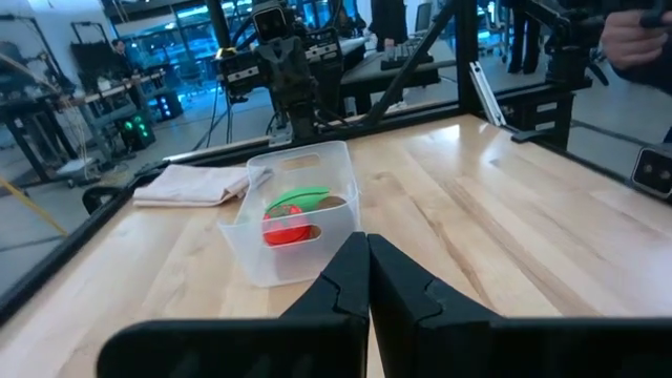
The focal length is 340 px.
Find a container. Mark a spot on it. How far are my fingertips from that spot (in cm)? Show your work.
Where the fingertips would meet: at (370, 252), depth ≈ 11.0 cm
Container: at (313, 166), depth ≈ 49.4 cm
Forward = object depth − fingertip depth = 49.4 − 11.0 = 38.4 cm
Right of the fingertips ≈ -4.7 cm
Down from the fingertips ≈ -5.7 cm
Straight-line distance = √(forward² + right² + down²) = √(38.4² + (-4.7)² + (-5.7)²) = 39.1 cm
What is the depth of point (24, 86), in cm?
334.4
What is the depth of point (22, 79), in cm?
332.2
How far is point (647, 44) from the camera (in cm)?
58.4
